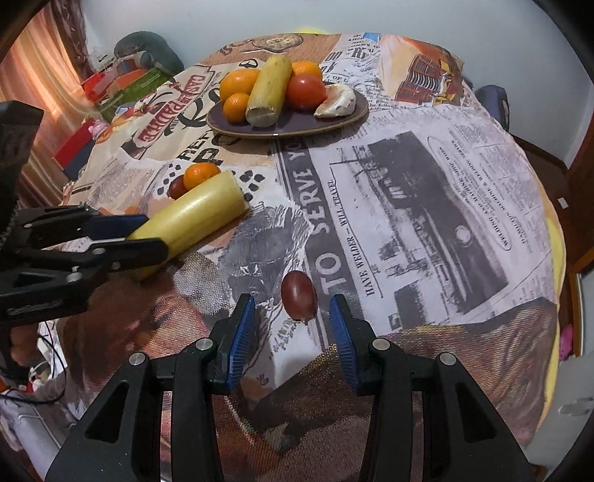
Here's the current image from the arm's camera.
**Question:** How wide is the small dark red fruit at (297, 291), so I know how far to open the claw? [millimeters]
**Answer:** 19 mm

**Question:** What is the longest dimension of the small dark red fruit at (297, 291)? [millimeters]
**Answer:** 29 mm

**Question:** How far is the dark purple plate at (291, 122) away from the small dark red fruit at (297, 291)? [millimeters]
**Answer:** 192 mm

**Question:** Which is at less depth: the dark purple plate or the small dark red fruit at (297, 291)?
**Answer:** The small dark red fruit

